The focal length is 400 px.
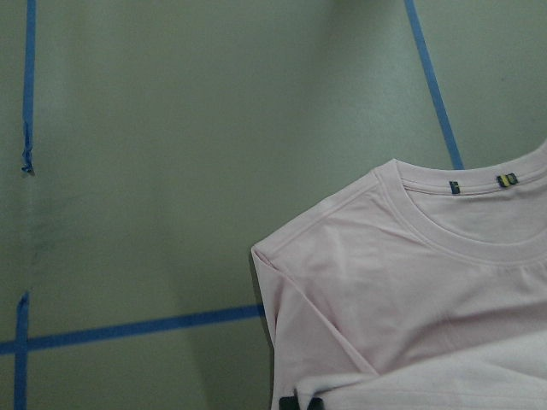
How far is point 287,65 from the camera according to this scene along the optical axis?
399 millimetres

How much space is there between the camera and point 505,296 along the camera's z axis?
1.109ft

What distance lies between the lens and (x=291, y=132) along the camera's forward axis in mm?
378

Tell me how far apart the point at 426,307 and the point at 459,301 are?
1.14 inches

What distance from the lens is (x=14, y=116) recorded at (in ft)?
1.24

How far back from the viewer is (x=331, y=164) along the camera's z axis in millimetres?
370

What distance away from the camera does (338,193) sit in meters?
0.36

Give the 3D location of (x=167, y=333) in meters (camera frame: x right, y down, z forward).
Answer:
(-0.087, 0.104, 0.326)

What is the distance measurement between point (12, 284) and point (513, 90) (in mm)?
499

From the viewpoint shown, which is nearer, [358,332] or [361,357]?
[361,357]

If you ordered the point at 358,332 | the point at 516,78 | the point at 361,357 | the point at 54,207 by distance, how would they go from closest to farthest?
the point at 361,357 < the point at 358,332 < the point at 54,207 < the point at 516,78

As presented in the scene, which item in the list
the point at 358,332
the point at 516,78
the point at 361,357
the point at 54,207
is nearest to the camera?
the point at 361,357

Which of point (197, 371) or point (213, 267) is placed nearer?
point (197, 371)

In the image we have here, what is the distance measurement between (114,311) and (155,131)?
16.7cm

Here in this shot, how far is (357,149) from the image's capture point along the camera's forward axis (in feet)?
1.23

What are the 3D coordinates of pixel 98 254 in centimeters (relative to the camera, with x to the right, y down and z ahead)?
(-15.1, 4.0, 34.3)

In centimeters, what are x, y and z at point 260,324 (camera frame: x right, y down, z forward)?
(-1.1, 9.7, 32.9)

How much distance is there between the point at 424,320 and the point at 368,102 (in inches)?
8.17

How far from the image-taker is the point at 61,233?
34.8cm

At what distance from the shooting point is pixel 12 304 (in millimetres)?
330

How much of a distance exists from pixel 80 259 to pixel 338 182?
0.24 metres

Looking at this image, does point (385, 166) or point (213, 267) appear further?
point (385, 166)

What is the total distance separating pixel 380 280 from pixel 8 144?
36.1cm
